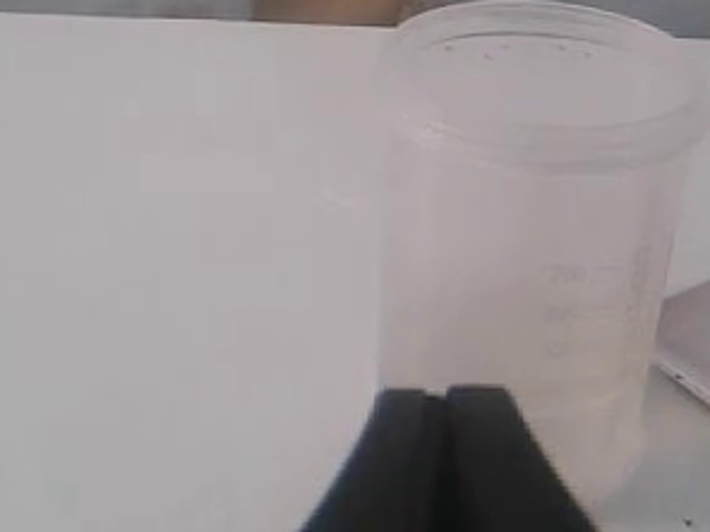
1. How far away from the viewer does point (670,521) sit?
roughly 0.378 m
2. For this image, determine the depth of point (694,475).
roughly 0.394 m
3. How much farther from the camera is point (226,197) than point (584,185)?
roughly 0.225 m
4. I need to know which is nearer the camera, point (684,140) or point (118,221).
point (684,140)
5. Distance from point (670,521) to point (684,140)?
roughly 0.129 m
